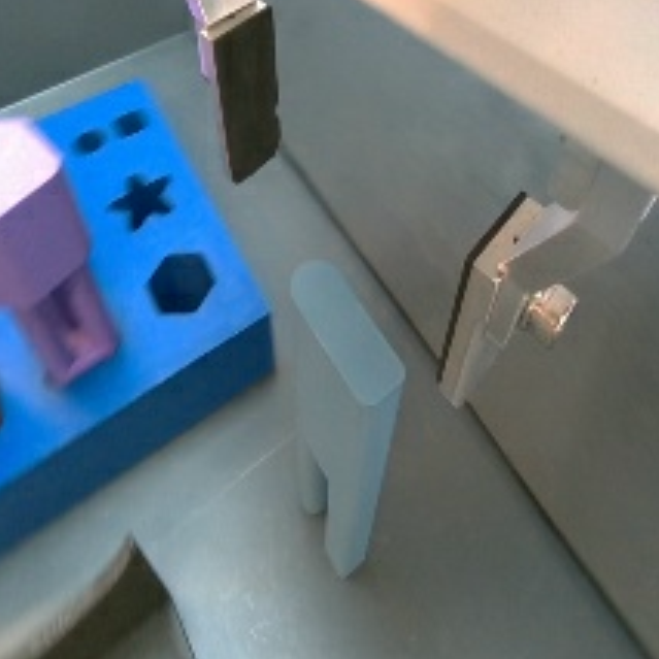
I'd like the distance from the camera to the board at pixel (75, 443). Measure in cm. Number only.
26.4
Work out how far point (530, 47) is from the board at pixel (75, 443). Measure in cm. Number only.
26.9
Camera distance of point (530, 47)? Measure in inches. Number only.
2.8
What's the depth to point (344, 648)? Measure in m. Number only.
0.263
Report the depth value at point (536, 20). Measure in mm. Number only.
71
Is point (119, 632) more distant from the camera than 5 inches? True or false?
true
